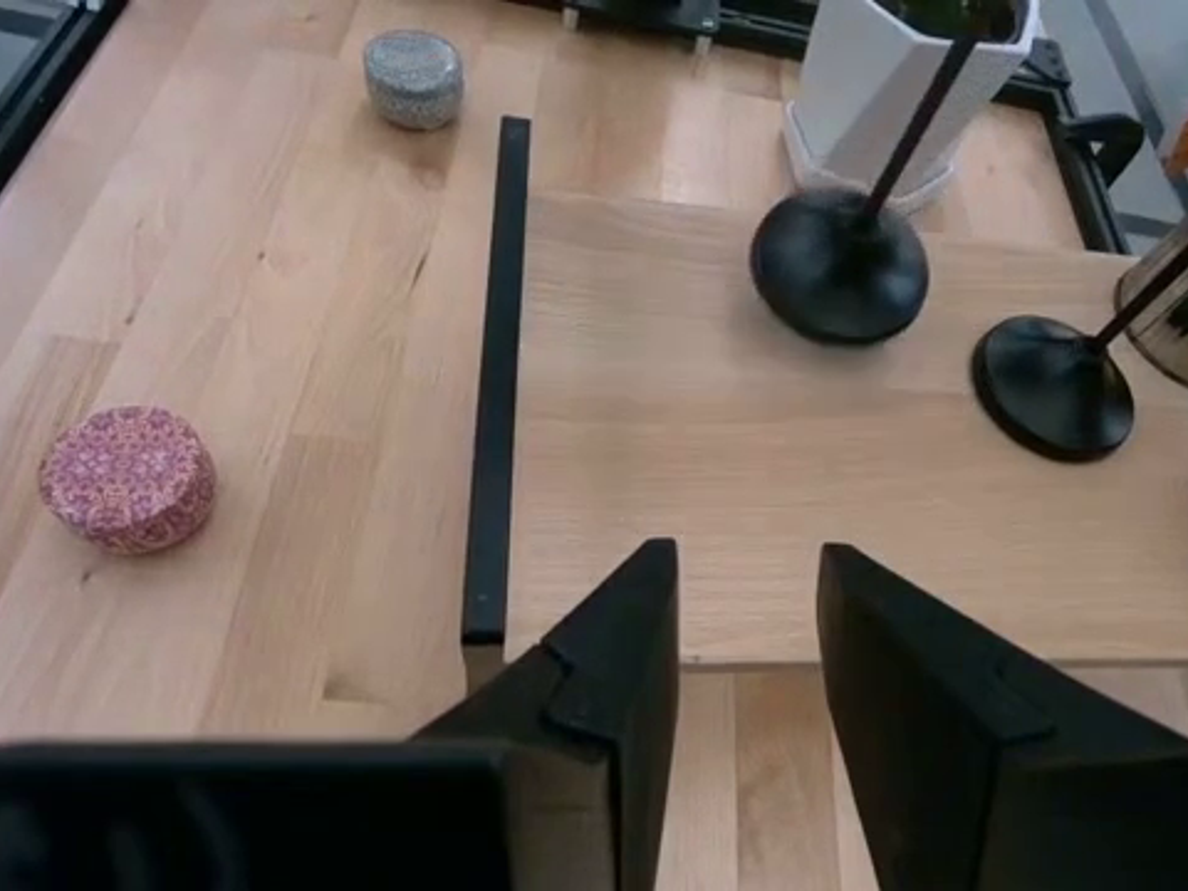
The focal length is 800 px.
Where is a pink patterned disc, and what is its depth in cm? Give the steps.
Location: (127, 481)
Edges: (78, 426), (188, 536)
Apparent size = √((188 − 78)² + (536 − 426)²) = 156 px
Actual size ≈ 6.5 cm
Depth = focal length × actual size ÷ apparent size = 800 × 6.5 ÷ 156 = 33.3 cm
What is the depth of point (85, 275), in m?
0.425
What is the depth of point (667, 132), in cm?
58.0
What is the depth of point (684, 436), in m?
0.281
